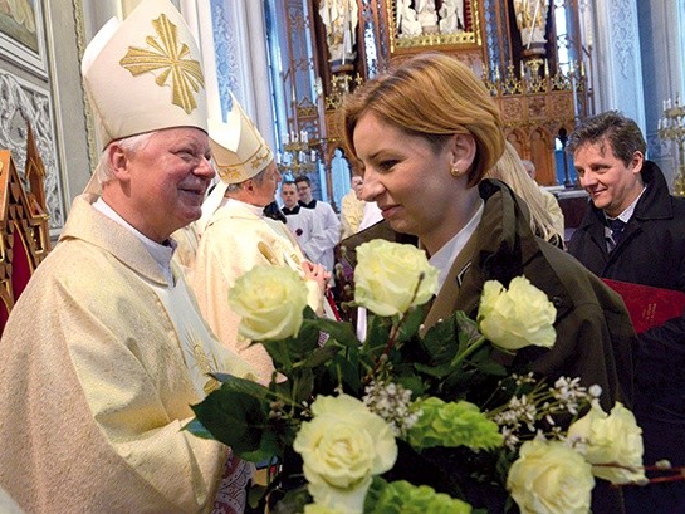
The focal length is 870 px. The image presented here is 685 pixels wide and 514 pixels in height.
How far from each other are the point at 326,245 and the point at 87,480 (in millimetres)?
7431

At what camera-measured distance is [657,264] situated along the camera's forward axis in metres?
2.77

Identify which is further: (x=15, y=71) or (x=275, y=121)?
(x=275, y=121)

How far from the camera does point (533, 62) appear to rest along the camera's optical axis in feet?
45.3

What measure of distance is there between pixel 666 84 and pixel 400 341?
49.7 feet

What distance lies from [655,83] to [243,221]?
12.7m

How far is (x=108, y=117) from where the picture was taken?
2285 mm

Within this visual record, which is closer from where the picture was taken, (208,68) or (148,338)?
(148,338)

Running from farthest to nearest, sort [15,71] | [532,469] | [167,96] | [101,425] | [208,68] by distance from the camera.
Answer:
[208,68] → [15,71] → [167,96] → [101,425] → [532,469]

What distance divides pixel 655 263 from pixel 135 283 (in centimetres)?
164

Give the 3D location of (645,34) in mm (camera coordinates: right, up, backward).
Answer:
(5393, 3961, -15583)

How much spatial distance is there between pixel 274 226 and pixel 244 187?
0.86 ft

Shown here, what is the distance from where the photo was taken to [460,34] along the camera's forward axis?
14.1 m

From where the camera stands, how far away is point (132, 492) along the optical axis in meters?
1.77

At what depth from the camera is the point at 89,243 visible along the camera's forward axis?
205 cm

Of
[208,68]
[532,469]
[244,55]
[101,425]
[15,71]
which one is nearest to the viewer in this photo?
[532,469]

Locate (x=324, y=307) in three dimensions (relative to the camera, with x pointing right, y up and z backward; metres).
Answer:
(-0.08, -0.23, -4.02)

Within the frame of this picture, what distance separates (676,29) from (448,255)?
14576 millimetres

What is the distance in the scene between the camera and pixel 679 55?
1482 cm

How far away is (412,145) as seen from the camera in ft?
5.70

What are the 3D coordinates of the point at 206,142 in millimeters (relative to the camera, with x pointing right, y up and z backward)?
(-355, 299, -2273)

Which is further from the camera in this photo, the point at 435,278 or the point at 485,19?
the point at 485,19

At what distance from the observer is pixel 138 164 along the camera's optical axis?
7.08ft
